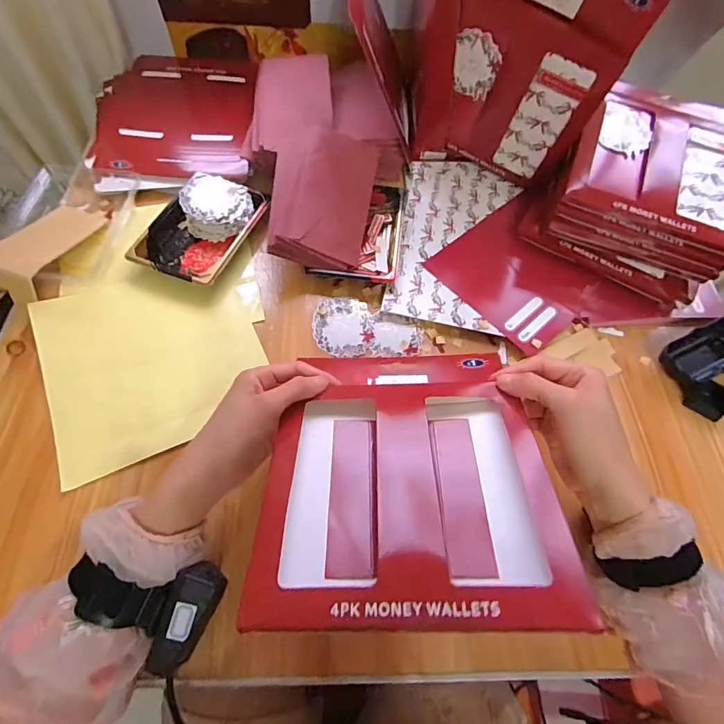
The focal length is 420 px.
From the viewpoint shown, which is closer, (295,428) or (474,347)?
(295,428)

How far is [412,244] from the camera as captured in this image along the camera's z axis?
1.745 feet

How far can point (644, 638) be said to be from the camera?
0.956 feet

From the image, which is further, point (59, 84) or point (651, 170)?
point (59, 84)

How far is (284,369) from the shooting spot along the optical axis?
0.365 m

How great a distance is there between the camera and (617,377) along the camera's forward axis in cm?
46.2

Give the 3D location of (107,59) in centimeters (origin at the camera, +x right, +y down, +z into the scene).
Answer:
(-39.3, -46.8, 64.5)

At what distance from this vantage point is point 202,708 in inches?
15.28

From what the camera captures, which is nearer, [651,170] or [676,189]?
[676,189]

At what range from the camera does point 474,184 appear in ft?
1.940

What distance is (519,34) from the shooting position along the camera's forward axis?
460 millimetres

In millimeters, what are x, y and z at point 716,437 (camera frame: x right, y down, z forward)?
(371, 79, 437)

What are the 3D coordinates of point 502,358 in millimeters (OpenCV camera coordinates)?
(159, -4, 472)

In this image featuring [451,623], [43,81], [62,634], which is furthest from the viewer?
[43,81]

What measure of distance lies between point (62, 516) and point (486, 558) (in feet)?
1.194

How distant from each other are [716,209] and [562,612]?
47.9 centimetres

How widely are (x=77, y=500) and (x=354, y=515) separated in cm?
27.2

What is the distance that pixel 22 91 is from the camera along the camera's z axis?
701mm

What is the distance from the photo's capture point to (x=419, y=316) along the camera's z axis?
483 mm

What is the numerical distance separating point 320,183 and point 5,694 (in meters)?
0.513

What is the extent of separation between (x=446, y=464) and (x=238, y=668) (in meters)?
0.231

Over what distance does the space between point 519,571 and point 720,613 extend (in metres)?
0.148

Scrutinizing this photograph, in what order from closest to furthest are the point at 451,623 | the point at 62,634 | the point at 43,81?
the point at 451,623 → the point at 62,634 → the point at 43,81
